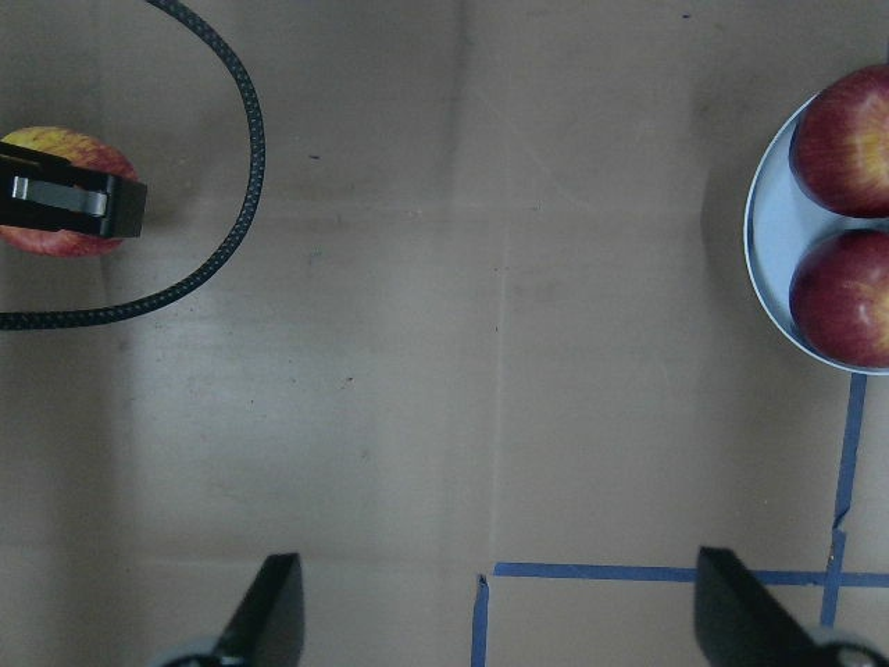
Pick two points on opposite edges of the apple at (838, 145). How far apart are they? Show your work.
True size: about 6.9 cm
Endpoints: (838, 81), (838, 213)
Apparent size = 213 - 81 = 132 px
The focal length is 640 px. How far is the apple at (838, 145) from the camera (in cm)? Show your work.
Depth = focal length * true size / apparent size = 640 * 6.9 / 132 = 33.5 cm
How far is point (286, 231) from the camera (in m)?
0.402
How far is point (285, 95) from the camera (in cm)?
39.0
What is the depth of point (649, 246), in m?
0.400
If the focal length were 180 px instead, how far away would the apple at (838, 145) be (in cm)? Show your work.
Depth = focal length * true size / apparent size = 180 * 6.9 / 132 = 9.4 cm
